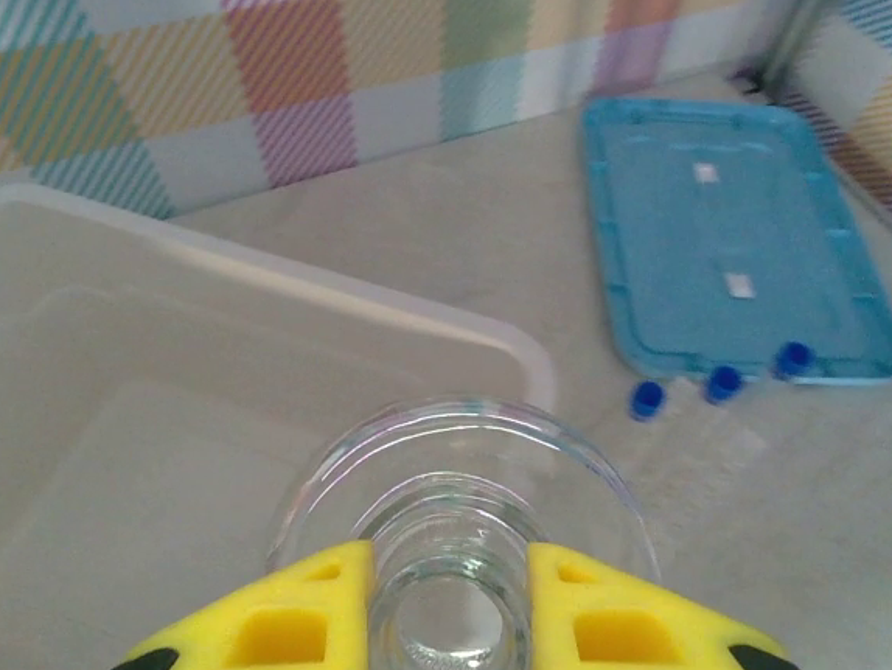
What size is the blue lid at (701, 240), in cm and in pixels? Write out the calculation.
Real size ≈ 24.7 cm
Opposite edges: (595, 240), (861, 240)
Size in pixels = 861 - 595 = 266 px
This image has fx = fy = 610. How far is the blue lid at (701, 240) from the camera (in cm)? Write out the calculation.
Distance = focal length * real size / size in pixels = 610 * 24.7 / 266 = 56.6 cm
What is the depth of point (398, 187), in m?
0.581
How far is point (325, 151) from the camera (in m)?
0.568
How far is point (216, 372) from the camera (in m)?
0.410
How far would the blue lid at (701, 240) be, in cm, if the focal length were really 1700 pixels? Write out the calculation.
Distance = focal length * real size / size in pixels = 1700 * 24.7 / 266 = 157.9 cm
